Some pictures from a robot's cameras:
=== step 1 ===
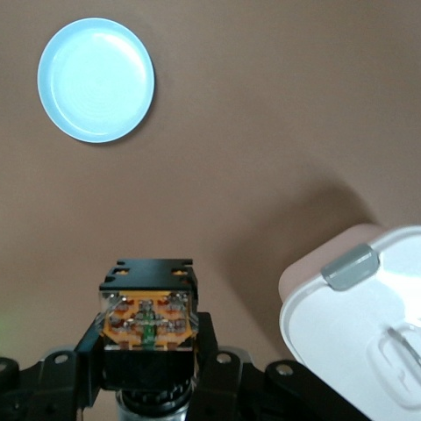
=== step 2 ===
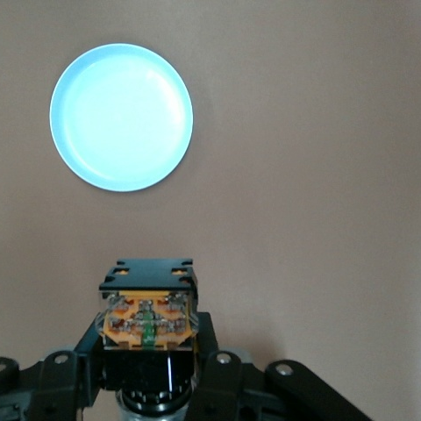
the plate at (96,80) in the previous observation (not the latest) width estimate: 18.9 cm
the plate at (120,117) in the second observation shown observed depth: 45.5 cm
